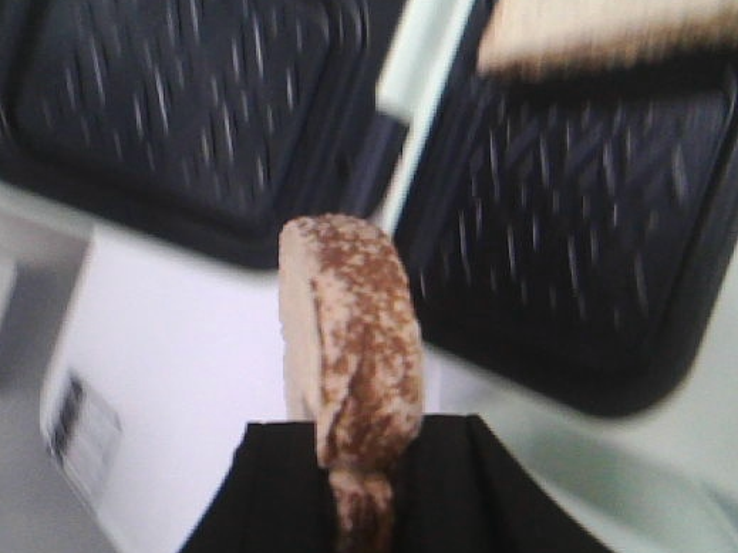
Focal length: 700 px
Prompt: Check which of the spot at (305, 286) and the spot at (196, 63) is farther from the camera.
Response: spot at (196, 63)

Prompt: distance camera the spot at (593, 393)
Use cm. Number only.
Response: 22.1

Prompt: At what distance from the camera does the spot at (496, 73) appear, in cm? Number only.
Response: 28.3

